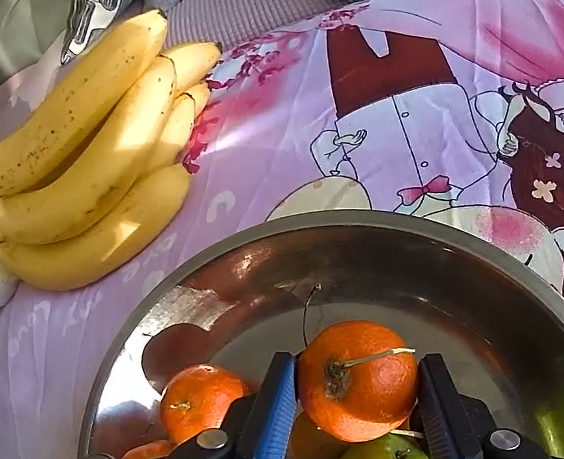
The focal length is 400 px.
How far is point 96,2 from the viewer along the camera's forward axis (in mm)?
445

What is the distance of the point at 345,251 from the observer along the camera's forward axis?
0.168 metres

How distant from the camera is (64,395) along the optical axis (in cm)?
21.6

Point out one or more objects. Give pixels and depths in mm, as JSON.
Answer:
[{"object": "steel bowl", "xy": [519, 342], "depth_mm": 126}, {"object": "orange", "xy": [357, 379], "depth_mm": 101}]

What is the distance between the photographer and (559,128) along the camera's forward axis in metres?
0.174

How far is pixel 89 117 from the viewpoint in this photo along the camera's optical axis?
216 millimetres

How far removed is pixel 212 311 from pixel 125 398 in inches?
2.51

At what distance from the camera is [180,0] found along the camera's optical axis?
1.478 ft

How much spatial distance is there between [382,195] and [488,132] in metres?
0.071

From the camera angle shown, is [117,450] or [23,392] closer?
[117,450]

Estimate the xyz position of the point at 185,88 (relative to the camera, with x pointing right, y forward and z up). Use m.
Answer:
(-0.069, 0.260, 0.097)

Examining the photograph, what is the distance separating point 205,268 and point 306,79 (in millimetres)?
165

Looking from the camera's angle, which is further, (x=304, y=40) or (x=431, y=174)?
(x=304, y=40)

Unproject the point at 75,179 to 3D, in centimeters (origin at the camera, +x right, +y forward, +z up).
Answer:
(-12.8, 22.2, 3.2)

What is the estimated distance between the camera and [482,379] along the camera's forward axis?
0.135 metres

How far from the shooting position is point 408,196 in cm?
18.9

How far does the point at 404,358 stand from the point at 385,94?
18.3 centimetres

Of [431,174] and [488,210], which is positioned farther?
[431,174]
